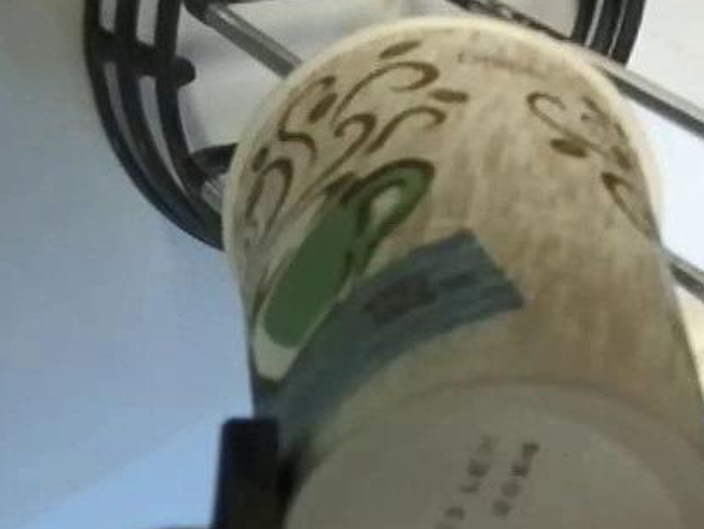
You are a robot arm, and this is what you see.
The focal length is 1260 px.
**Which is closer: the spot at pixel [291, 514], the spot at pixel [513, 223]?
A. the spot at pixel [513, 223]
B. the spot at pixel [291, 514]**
B.

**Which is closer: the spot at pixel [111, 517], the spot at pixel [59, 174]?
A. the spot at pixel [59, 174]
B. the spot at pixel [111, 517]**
A.

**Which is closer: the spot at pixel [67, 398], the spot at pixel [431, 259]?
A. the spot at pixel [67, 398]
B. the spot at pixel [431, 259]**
B.

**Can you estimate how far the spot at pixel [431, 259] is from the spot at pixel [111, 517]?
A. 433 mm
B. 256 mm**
B.

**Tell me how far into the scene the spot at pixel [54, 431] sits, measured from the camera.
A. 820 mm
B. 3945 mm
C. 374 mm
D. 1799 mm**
C.

